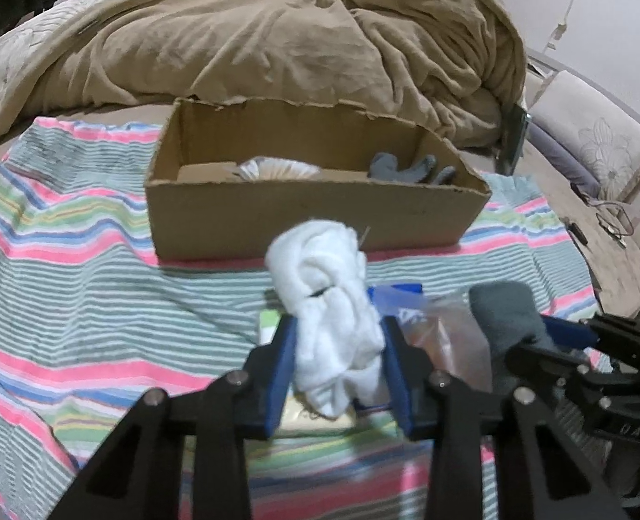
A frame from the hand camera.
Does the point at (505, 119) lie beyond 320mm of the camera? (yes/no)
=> Yes.
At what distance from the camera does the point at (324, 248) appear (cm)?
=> 13.0
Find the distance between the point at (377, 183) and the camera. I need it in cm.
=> 15.8
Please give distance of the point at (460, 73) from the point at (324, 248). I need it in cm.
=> 52.3
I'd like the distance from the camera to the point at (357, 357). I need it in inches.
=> 4.2
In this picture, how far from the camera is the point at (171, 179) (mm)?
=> 189
